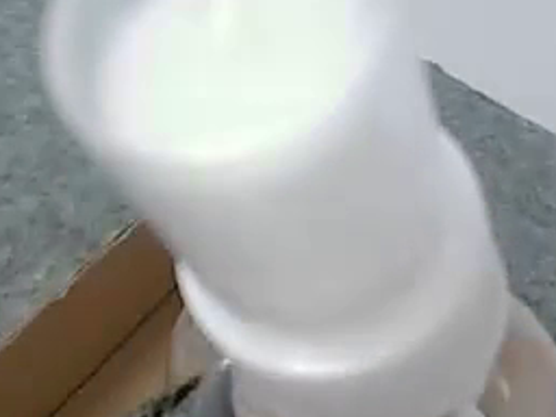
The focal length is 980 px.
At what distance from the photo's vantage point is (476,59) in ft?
1.43

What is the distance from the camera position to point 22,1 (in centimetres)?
43.4

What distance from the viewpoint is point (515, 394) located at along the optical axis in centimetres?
10.4

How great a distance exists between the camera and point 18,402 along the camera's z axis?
284mm

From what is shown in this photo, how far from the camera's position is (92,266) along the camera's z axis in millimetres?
287

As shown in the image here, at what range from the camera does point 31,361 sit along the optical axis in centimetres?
28.0

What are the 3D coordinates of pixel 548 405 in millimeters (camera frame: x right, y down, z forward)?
(30, 22, 106)

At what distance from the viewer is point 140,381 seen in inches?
12.43

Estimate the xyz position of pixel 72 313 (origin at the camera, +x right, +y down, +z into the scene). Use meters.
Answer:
(-0.057, 0.030, 0.289)

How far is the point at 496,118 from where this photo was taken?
1.394 feet

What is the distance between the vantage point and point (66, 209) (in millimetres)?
362
